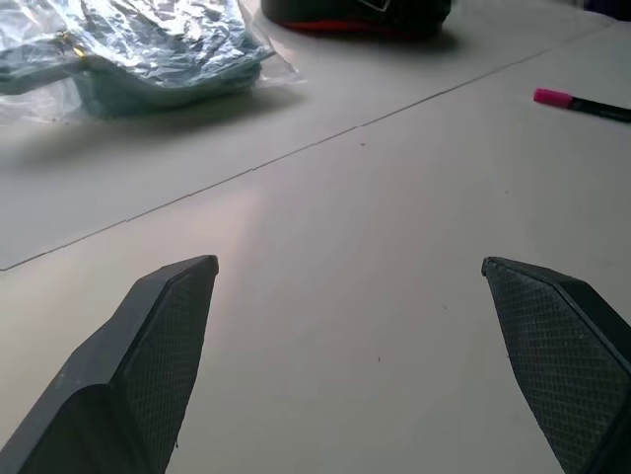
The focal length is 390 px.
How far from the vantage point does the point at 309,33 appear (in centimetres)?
41.5

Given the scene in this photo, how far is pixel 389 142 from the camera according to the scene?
295mm

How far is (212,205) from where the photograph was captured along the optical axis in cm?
23.3

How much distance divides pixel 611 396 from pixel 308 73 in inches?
13.67

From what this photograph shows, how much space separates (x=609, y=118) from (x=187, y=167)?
0.368 meters

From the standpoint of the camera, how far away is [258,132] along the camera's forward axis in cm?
28.8

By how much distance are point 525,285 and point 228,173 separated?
206 mm

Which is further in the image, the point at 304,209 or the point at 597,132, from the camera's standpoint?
the point at 597,132

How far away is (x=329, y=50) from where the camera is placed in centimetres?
38.9

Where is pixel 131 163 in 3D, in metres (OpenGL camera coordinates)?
(-0.120, 0.049, -0.251)

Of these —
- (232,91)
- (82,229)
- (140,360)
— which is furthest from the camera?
(232,91)

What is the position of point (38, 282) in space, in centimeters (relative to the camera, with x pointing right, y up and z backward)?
(-13.5, -2.2, -18.7)

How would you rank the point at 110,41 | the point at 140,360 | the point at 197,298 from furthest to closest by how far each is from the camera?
1. the point at 110,41
2. the point at 197,298
3. the point at 140,360

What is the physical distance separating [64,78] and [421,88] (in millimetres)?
284

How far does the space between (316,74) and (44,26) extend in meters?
0.206

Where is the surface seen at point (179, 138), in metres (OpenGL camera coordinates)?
(-0.096, 0.070, -0.273)

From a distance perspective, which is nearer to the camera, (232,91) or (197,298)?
(197,298)

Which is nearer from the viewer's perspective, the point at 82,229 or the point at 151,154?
the point at 82,229

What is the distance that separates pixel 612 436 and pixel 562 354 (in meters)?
0.014

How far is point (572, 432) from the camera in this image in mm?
68

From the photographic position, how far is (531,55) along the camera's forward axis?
42.6cm

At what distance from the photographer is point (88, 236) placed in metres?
0.208

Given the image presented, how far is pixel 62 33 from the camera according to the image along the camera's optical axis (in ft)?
0.813
